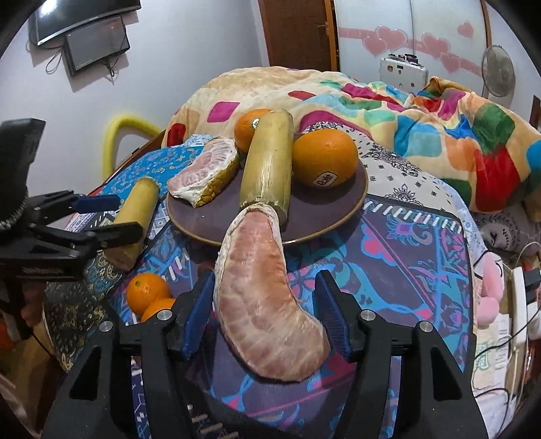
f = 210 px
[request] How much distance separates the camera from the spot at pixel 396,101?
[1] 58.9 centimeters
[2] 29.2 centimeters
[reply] [1] 58.9 centimeters
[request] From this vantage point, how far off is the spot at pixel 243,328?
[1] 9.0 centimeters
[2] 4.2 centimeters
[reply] [1] 9.0 centimeters
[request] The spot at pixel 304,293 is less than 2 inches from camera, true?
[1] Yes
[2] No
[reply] [2] No
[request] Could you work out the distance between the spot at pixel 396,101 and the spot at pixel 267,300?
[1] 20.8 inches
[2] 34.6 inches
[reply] [2] 34.6 inches
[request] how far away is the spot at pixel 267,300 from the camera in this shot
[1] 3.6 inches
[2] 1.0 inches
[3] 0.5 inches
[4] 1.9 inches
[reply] [1] 3.6 inches
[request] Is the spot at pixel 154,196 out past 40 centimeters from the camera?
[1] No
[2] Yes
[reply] [1] No
